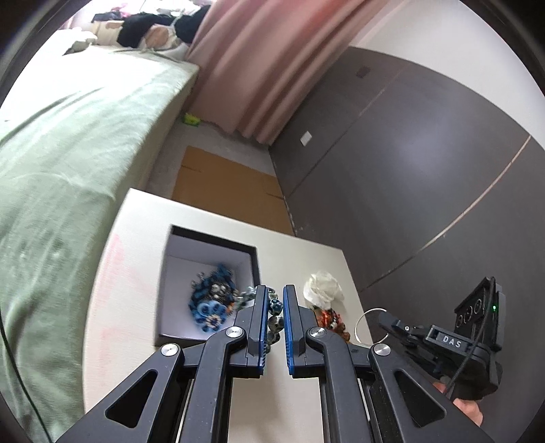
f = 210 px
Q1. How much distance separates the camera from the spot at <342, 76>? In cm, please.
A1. 105.8 centimeters

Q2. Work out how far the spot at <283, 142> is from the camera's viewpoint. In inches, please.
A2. 59.5 inches

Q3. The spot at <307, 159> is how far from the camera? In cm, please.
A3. 122.4 centimeters

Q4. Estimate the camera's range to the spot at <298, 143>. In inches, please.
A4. 52.8 inches

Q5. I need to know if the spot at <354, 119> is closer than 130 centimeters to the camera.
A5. yes

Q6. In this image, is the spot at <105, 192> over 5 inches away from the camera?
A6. yes

